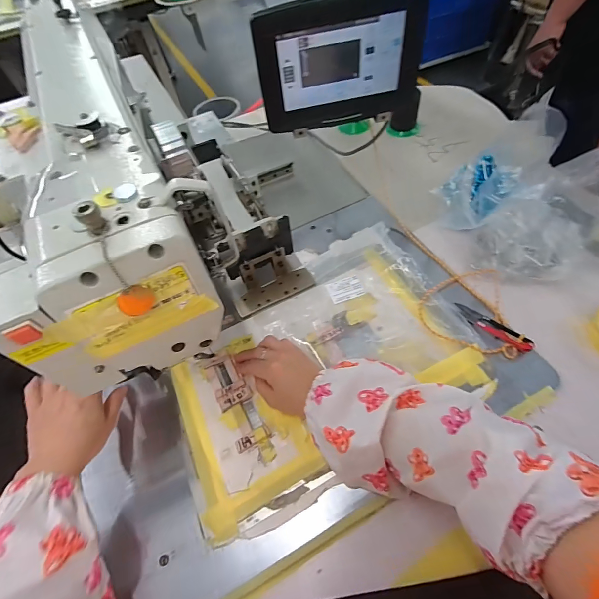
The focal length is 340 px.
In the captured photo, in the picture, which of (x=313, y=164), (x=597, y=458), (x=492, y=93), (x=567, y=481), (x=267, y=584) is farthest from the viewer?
(x=492, y=93)

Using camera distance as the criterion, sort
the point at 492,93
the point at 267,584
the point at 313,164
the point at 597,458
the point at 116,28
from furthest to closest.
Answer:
the point at 116,28 > the point at 492,93 > the point at 313,164 > the point at 597,458 > the point at 267,584

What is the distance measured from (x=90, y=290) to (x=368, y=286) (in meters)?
0.366

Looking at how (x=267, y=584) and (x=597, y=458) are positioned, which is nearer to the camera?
(x=267, y=584)

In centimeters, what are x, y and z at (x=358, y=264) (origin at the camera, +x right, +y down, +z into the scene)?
(9.1, -5.4, 52.8)

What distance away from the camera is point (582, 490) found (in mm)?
226

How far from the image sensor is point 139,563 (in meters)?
0.345

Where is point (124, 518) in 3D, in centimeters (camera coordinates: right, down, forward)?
(-19.0, 23.8, 36.7)

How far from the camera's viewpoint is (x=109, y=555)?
347 mm

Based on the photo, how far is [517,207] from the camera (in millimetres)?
464

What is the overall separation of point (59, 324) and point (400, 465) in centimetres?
31.3

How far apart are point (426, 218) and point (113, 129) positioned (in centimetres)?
47.4

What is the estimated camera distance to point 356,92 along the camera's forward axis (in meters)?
0.457

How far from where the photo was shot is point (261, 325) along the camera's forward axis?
1.599ft

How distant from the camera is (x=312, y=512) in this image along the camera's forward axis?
35.8cm

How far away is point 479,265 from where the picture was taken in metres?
0.506

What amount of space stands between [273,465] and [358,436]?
0.119m

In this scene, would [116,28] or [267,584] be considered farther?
[116,28]

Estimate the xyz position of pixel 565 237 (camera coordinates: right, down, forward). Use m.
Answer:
(0.378, -0.088, 0.481)

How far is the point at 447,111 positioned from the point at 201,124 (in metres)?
0.566

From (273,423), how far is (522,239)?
41.4 cm

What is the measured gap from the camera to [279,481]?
1.231ft

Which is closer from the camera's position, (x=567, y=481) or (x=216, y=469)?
(x=567, y=481)
